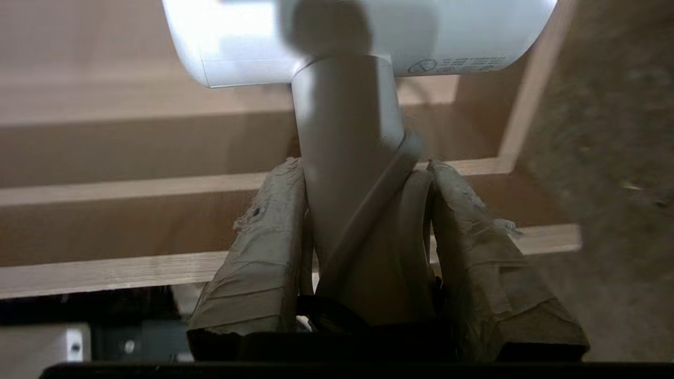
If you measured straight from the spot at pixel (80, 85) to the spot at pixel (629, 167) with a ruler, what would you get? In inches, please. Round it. 22 inches.
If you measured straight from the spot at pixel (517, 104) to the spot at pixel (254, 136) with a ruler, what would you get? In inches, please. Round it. 10 inches.
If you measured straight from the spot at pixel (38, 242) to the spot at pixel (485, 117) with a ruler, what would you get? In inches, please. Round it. 16 inches.
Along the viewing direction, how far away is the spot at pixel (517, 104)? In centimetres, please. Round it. 29 centimetres.
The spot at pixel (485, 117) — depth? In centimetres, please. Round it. 34 centimetres.
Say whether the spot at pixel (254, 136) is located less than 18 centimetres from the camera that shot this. Nope.
